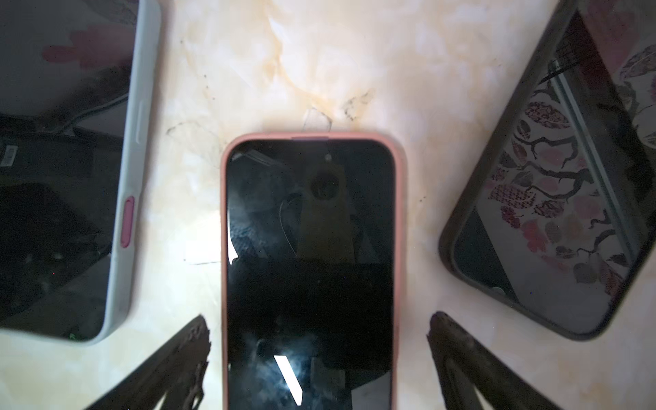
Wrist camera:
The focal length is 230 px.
Tapping the black case at pixel [550, 213] on its right edge sends it which way, toward the centre or away from the centre of the image? toward the centre
Sharing only one half of the picture, left or right, which half would mostly leave out the pink phone case at pixel [224, 248]? right
